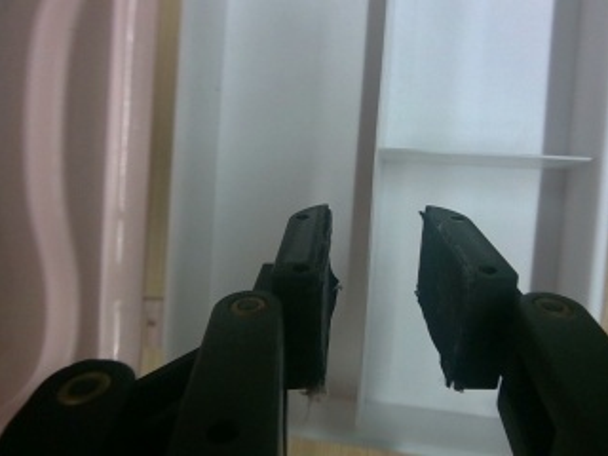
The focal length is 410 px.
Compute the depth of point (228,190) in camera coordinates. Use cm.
I'd say 19.0 centimeters.
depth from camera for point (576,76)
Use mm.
Maybe 148 millimeters.
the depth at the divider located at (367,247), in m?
0.172 meters, roughly.
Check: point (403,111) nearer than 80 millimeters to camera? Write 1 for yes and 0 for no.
0
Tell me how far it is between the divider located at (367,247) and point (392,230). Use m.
Close to 0.013 meters.
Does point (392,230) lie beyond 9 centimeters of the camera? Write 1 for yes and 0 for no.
1
